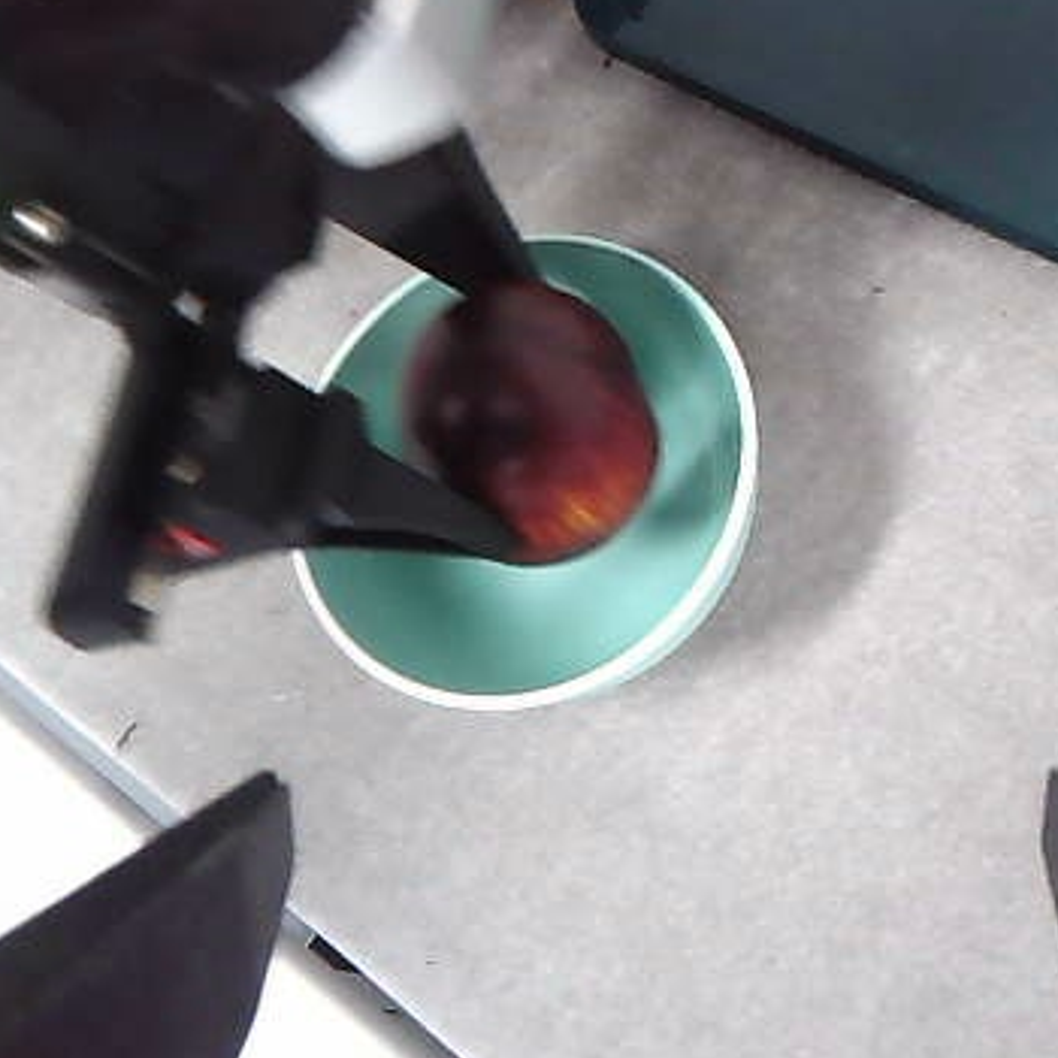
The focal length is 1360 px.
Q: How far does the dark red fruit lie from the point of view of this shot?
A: approximately 28.8 centimeters
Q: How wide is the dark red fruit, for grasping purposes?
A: approximately 6.0 centimeters
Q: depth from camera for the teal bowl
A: approximately 35.6 centimeters
